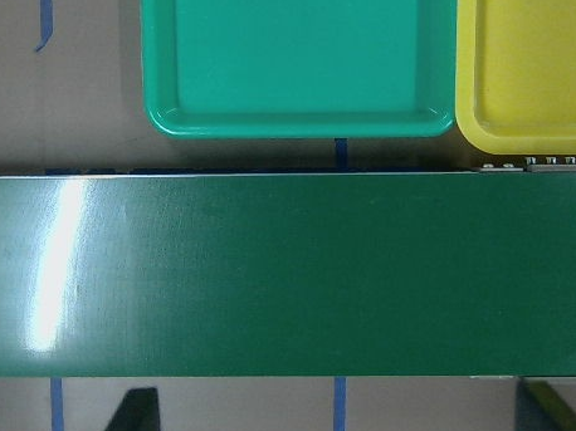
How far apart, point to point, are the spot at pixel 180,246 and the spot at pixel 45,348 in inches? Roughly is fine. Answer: around 5 in
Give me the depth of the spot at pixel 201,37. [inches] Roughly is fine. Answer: around 19 in
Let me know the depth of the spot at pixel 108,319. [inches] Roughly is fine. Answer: around 17 in
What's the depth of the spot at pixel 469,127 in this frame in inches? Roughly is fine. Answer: around 18 in
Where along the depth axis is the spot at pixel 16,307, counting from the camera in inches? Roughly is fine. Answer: around 17 in
